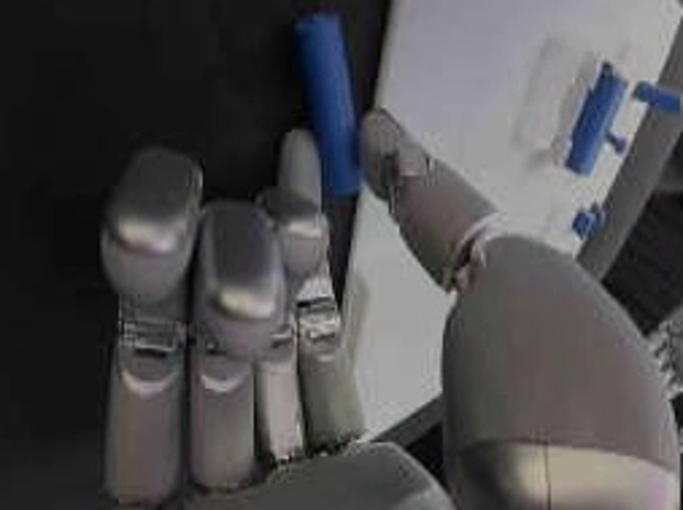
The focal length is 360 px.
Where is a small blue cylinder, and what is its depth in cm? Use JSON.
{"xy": [325, 103], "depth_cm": 11.7}
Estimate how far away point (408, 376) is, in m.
0.31
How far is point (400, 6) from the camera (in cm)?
12.1
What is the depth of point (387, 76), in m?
0.14
